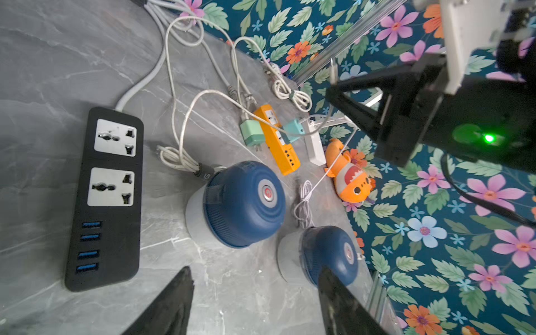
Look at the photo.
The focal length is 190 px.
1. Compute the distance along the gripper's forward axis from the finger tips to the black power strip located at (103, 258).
about 44 mm
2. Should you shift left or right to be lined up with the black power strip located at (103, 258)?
left
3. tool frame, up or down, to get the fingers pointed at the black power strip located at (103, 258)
down
